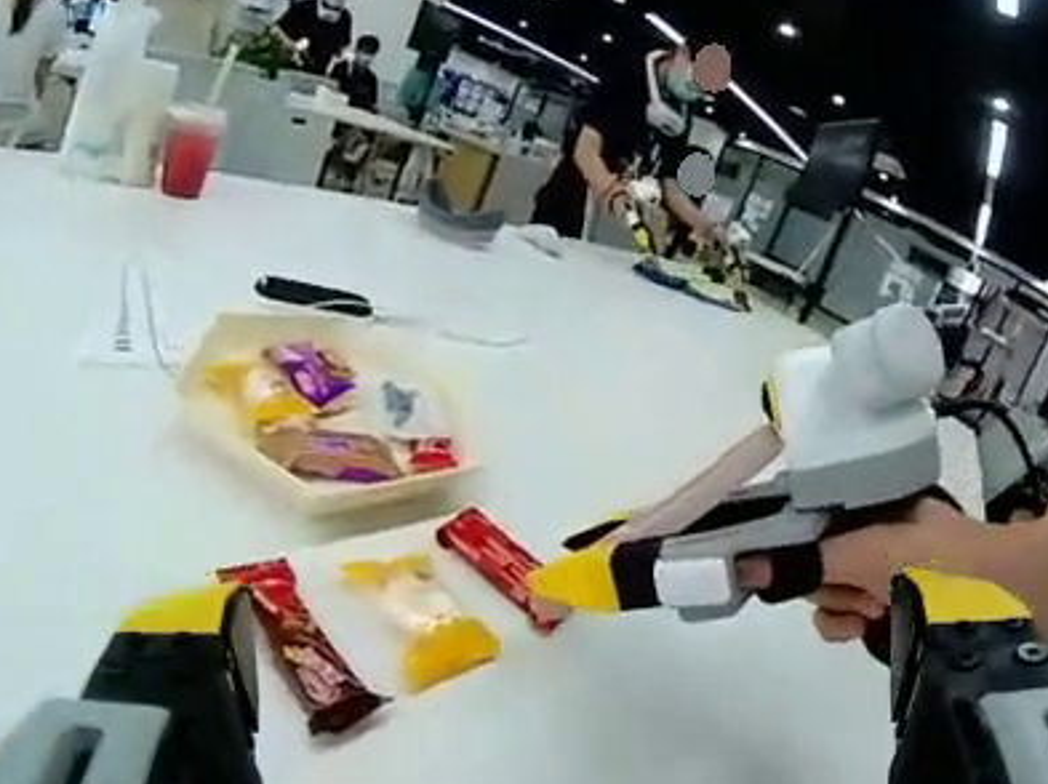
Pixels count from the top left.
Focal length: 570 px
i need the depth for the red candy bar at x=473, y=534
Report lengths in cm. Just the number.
30.0

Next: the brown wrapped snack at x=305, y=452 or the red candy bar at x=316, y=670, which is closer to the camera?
red candy bar

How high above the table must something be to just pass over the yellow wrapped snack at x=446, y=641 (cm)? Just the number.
2.0

